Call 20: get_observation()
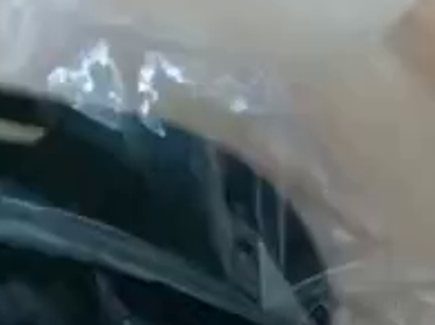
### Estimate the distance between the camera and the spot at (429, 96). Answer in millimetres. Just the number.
115

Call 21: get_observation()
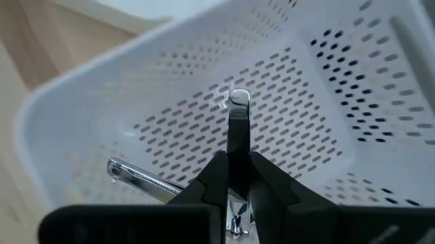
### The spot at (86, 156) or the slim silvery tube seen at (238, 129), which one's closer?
slim silvery tube seen at (238, 129)

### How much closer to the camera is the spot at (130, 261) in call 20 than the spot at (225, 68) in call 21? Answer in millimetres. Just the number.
77

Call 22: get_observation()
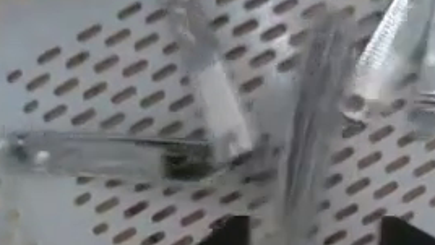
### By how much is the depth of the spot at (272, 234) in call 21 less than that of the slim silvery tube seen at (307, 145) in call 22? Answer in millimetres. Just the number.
99

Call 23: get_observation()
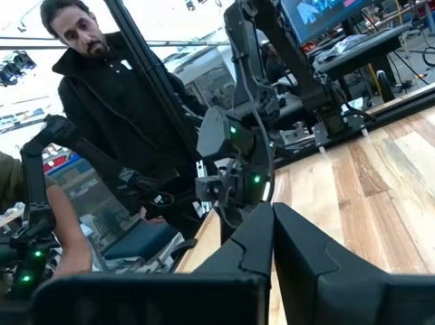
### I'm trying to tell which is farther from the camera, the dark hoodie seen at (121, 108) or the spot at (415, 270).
dark hoodie seen at (121, 108)

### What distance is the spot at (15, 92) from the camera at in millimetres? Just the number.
3610

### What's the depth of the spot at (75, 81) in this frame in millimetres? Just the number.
1219

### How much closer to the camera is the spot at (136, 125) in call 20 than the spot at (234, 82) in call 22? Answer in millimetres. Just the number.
59

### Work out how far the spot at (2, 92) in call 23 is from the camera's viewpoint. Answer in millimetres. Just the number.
3563

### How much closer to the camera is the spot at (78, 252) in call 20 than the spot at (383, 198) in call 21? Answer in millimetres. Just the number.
41

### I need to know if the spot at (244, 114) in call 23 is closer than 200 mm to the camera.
No

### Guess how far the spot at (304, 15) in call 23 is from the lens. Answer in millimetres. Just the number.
1283

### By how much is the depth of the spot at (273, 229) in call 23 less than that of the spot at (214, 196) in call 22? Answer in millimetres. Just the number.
87

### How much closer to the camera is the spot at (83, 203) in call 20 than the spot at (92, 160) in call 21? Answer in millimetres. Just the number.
72

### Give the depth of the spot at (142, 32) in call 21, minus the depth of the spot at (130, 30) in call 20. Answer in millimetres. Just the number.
65

